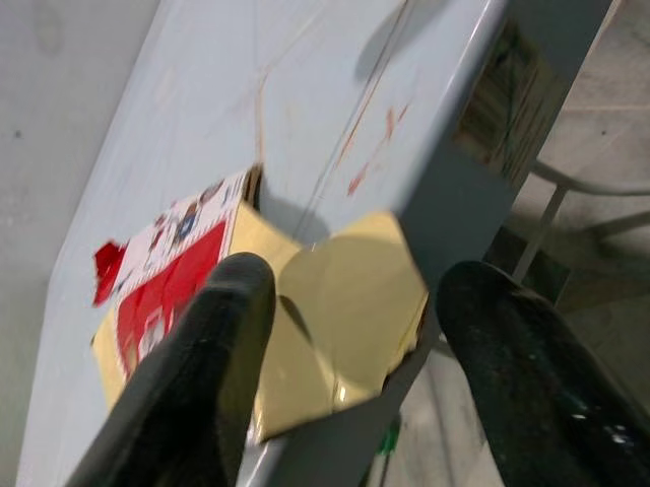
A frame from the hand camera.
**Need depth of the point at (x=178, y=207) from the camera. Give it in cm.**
22.3 cm

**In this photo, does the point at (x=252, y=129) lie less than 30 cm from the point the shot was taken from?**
yep

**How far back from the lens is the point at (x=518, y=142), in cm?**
13.2 cm

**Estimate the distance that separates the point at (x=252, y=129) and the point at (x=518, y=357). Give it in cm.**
18.0 cm

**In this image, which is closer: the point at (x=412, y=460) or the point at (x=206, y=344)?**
the point at (x=206, y=344)

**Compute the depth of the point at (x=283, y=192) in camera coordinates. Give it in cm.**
16.6 cm

